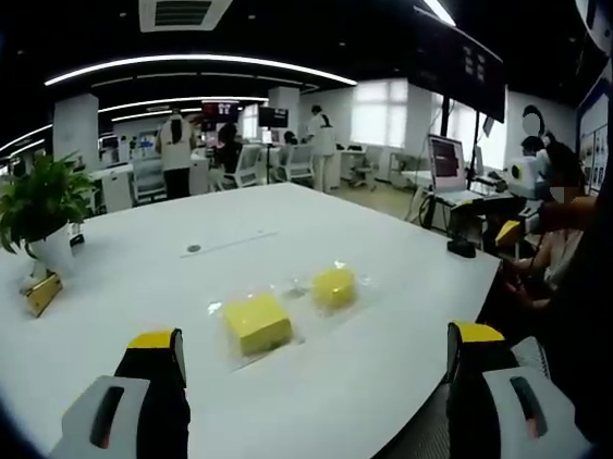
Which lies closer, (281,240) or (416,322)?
(416,322)

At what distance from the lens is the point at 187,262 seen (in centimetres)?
50.6

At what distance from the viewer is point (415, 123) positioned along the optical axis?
4.260 meters

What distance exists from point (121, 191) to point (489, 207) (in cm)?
331.1

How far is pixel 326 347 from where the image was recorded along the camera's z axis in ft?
1.022

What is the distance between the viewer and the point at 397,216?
305.6cm

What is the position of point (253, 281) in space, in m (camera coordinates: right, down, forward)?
(-0.111, 0.107, 0.463)

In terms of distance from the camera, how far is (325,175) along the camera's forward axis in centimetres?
386.5

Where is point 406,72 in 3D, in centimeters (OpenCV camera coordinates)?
(216.3, -343.9, 383.4)

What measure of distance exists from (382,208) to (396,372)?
3.345m

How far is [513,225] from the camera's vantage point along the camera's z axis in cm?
21.0

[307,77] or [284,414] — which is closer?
[284,414]

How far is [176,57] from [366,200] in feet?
13.575

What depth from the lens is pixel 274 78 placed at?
5.103m

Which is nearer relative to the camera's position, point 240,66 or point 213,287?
point 213,287

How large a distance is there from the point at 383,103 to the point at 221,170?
4119 millimetres

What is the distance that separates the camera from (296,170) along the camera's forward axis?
329.2cm

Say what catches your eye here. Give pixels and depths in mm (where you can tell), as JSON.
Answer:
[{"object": "small yellow-brown box", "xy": [41, 292]}, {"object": "potted plant", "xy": [40, 212]}, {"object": "square block", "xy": [257, 323], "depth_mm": 302}, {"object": "white table", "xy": [159, 256], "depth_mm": 518}, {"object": "rounder block", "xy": [333, 286], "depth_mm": 396}]
